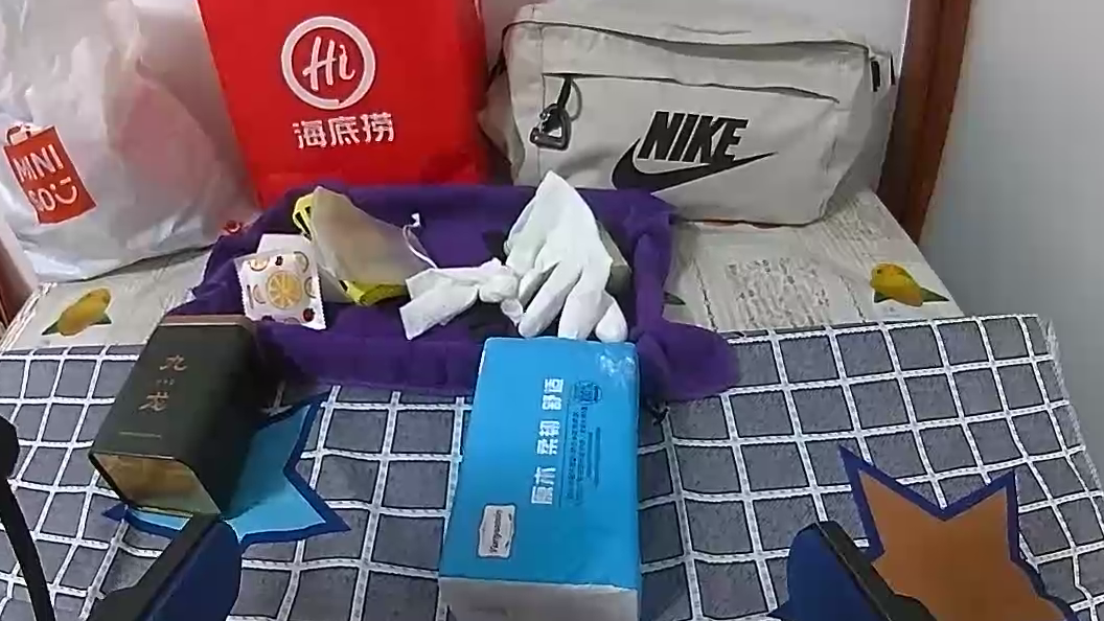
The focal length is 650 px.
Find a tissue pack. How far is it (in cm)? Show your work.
Pixel: (550, 480)
Opposite edges: (455, 478), (639, 491)
Size in the image = sqrt((639 - 455)^2 + (491 - 478)^2) = 184 px
Real size: about 8.7 cm
Depth = focal length * real size / size in the image = 650 * 8.7 / 184 = 30.7 cm
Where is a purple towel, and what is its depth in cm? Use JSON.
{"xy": [398, 360], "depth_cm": 40.7}
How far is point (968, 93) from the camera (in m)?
0.55
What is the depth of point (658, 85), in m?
0.50
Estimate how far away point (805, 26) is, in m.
0.48
